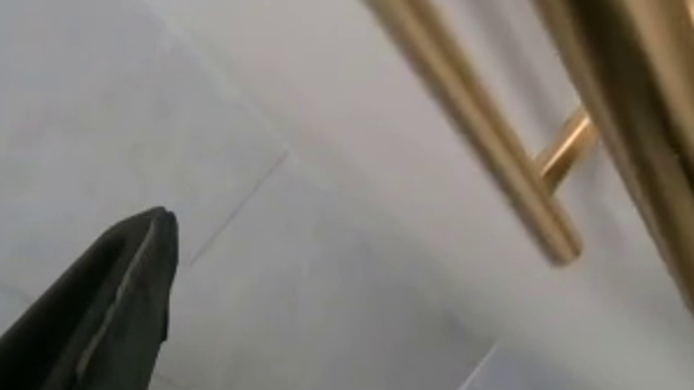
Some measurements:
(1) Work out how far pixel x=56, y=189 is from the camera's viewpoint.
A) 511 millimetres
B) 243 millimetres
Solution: A
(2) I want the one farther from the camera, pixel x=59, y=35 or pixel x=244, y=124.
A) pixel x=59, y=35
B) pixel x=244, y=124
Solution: B
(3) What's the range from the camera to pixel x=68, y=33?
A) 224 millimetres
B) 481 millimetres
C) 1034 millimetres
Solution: B
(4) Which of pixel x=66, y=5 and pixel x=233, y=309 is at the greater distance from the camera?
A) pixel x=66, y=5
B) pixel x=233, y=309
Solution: B
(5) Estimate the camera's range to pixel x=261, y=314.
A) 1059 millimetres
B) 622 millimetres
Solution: B
